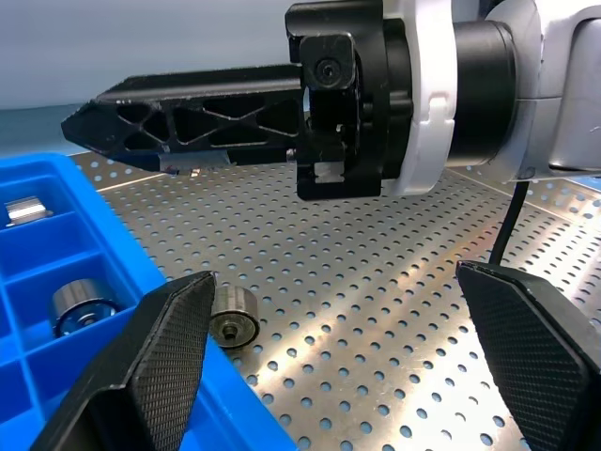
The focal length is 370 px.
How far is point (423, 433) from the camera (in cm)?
21.1
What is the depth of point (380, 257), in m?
0.34
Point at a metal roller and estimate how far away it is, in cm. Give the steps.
Location: (235, 318)
Endpoints: (234, 287), (234, 348)
Size in pixels = 348 − 287 = 61 px
Actual size ≈ 4.0 cm
Depth = focal length × actual size / size in pixels = 370 × 4.0 / 61 = 24.3 cm
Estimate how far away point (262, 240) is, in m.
0.35
